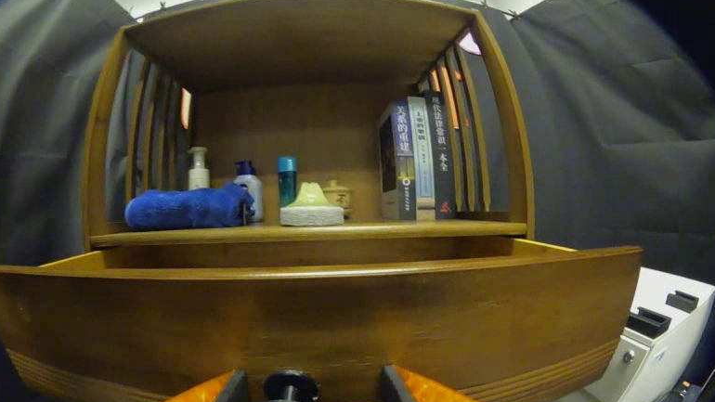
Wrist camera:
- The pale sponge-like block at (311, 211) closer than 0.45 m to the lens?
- Yes.
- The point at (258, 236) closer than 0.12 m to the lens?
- No.
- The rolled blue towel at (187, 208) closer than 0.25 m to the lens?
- No.
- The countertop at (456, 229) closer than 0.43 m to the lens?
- Yes.
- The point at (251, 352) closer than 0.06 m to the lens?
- No.
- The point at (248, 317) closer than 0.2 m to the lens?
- Yes.
